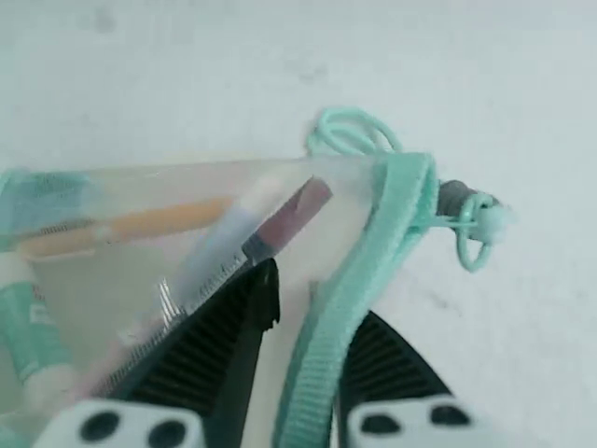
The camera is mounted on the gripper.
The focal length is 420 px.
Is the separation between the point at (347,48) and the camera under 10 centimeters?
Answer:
Nope
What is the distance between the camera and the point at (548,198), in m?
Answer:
0.210 meters
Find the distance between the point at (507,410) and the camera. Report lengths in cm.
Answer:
19.2 centimeters
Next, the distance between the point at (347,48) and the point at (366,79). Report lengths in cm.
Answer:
2.1 centimeters
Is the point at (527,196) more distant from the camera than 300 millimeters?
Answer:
Nope
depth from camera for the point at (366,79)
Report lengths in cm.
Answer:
22.5 centimeters
